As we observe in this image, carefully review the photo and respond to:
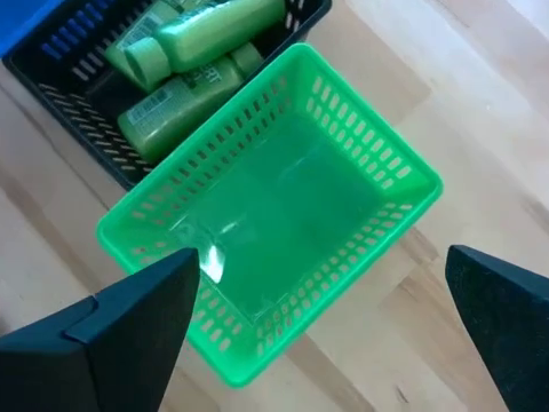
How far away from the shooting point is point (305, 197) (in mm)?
247

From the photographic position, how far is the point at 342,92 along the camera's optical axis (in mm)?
198

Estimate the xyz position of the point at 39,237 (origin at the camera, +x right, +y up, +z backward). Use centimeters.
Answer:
(-15.6, -2.1, -25.7)

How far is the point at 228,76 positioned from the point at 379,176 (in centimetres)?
11.3

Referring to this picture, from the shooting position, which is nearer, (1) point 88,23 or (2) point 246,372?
(2) point 246,372

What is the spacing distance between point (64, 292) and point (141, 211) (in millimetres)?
95

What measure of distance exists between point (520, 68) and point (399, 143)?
5.45 inches

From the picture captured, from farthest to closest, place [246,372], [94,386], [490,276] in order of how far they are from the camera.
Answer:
1. [246,372]
2. [490,276]
3. [94,386]

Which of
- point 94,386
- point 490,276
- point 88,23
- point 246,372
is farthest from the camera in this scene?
point 88,23

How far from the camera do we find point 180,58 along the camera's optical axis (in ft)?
0.683

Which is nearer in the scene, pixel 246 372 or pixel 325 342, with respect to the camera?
pixel 246 372

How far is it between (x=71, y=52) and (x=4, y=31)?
0.035m

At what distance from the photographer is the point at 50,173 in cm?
26.0

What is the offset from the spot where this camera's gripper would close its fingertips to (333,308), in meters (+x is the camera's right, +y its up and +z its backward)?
(0.021, -0.048, -0.133)

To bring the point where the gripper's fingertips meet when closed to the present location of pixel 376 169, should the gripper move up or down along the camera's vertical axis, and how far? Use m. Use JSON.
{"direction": "up", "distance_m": 0.041}

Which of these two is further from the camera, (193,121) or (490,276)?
(193,121)

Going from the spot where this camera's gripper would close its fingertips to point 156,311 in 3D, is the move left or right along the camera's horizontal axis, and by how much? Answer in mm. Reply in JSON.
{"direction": "left", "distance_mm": 43}

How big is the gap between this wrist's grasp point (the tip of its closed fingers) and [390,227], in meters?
0.100

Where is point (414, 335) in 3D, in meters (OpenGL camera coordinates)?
(0.092, -0.085, -0.237)

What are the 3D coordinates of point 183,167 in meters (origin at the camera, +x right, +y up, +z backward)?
(-0.049, 0.021, -0.207)

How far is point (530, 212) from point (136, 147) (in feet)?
0.850

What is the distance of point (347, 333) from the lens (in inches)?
9.44

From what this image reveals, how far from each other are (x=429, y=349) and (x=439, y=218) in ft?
0.284

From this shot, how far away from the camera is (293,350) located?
0.241 meters

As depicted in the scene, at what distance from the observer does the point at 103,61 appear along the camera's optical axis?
252mm

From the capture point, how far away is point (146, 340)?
0.256 feet

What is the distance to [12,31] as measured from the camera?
20.3 cm
